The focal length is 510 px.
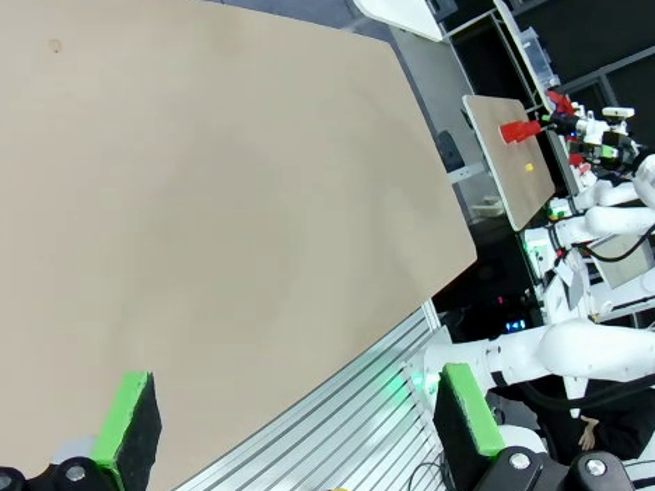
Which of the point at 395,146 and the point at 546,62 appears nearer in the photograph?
the point at 395,146

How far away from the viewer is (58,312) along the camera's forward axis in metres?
0.418

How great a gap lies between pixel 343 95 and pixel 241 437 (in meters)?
0.667

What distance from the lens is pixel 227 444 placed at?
0.522 meters

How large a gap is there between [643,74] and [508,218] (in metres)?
2.444

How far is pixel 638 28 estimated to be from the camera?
318.2cm

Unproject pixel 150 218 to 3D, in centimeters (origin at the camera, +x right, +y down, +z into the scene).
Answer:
(-19.4, -2.9, 53.3)

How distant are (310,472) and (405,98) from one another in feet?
2.851

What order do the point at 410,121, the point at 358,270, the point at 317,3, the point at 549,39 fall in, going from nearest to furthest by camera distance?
the point at 358,270 → the point at 410,121 → the point at 317,3 → the point at 549,39

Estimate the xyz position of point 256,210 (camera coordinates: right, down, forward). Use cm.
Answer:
(-9.4, -4.7, 67.0)

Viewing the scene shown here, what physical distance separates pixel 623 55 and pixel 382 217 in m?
3.574

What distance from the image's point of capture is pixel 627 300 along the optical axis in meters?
3.019

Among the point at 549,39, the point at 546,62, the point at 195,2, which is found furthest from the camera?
the point at 549,39

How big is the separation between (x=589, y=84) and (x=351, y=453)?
3.745m

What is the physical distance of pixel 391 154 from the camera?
1.029m

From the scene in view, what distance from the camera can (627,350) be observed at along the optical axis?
0.799 meters

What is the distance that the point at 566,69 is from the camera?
3612 mm

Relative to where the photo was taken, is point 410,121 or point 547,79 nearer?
point 410,121

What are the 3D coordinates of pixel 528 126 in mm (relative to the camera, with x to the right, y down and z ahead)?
(978, -571, 2288)

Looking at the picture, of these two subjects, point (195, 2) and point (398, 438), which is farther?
point (398, 438)

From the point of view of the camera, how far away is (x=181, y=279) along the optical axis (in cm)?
54.3

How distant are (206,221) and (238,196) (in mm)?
73

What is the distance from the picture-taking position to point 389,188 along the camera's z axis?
0.977m
